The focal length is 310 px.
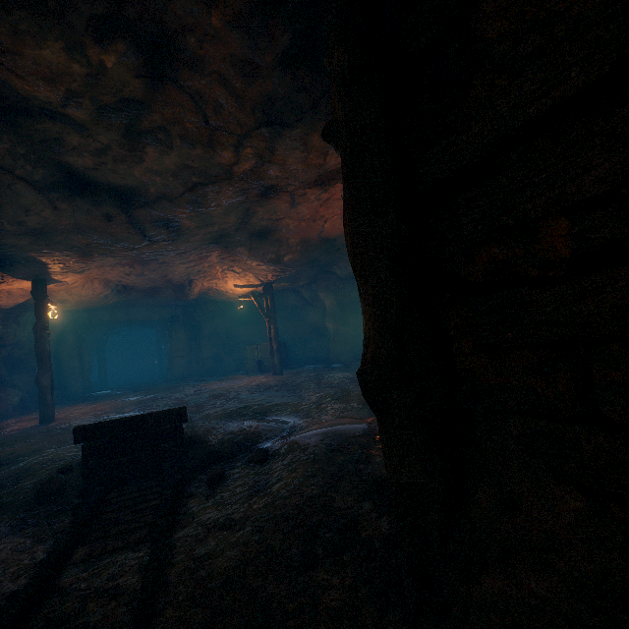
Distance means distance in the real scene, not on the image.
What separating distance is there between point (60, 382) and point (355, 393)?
19.8 m

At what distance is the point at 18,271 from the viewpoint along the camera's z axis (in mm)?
10070

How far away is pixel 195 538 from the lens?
2.36 metres

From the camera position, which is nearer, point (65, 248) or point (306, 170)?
point (306, 170)

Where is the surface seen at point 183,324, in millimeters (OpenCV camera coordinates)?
(-9165, 721, 21969)

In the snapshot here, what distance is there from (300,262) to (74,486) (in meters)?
9.94

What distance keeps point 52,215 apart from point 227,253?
641 centimetres

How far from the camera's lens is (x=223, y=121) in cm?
478

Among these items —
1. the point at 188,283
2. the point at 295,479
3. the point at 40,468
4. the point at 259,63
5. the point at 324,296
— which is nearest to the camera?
the point at 295,479

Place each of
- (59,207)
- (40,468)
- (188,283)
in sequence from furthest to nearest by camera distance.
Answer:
1. (188,283)
2. (59,207)
3. (40,468)

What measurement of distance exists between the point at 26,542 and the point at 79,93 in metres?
4.93

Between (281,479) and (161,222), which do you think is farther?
(161,222)

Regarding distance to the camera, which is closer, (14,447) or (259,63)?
(259,63)

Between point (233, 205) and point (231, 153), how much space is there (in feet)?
7.18

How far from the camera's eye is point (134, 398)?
13.4 metres

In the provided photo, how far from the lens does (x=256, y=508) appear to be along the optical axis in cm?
263

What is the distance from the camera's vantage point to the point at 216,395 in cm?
1051

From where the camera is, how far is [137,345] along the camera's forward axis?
95.4ft

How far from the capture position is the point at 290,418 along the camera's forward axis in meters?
6.37

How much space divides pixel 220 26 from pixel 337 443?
5.01 m

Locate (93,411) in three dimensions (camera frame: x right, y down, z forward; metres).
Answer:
(-7.85, 3.45, 11.20)

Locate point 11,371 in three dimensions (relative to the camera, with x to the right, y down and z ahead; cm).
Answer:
(-1510, 286, 1566)

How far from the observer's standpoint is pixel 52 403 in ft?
34.5
